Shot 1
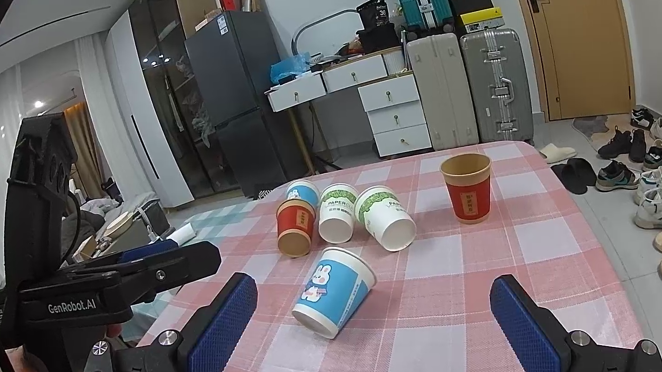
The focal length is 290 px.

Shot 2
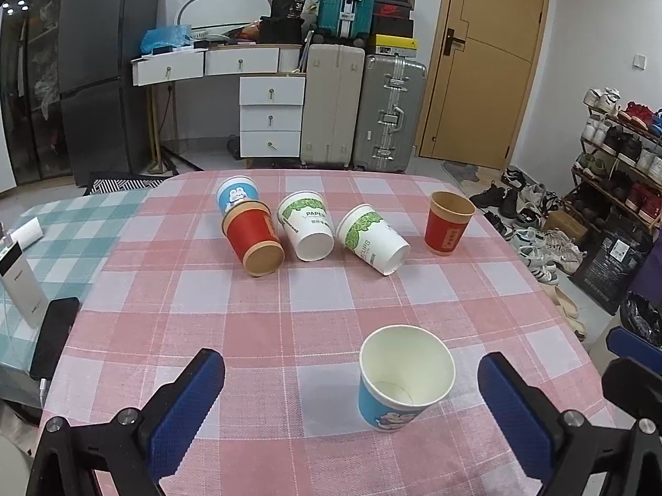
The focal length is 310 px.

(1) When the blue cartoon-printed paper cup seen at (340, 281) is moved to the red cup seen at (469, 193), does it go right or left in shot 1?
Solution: Right
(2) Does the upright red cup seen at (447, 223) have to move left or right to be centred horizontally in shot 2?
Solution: Left
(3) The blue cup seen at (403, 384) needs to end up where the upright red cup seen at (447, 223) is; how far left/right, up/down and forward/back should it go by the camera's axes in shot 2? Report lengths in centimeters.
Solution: Right: 9.0cm, up: 17.9cm and forward: 14.5cm
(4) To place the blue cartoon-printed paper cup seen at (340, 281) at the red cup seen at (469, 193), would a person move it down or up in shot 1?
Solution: Up
